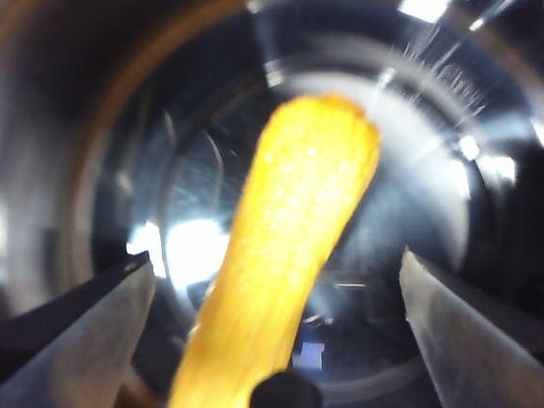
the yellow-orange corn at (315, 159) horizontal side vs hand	right
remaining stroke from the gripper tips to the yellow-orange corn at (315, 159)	0.6 cm
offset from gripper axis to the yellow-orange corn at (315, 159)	right by 1.1 cm, up by 3.1 cm
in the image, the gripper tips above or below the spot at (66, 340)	above
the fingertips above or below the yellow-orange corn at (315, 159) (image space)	below
